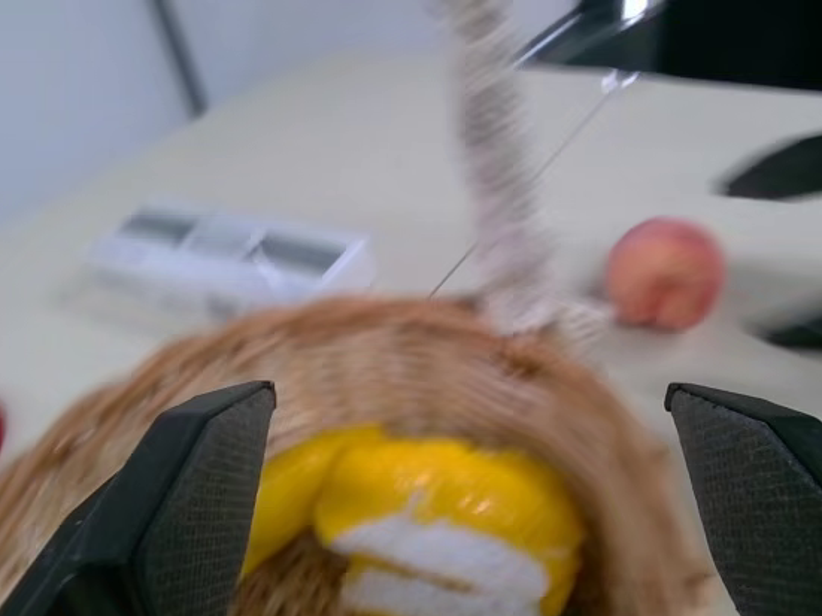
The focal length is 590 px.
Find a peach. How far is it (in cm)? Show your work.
Location: (667, 264)
Edges: (606, 274), (724, 274)
Size in the image = 724 - 606 = 118 px
Real size ~ 5.7 cm
Distance = focal length * real size / size in the image = 590 * 5.7 / 118 = 28.5 cm
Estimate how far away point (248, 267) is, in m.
0.357
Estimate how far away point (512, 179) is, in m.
0.149
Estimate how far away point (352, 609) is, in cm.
22.4
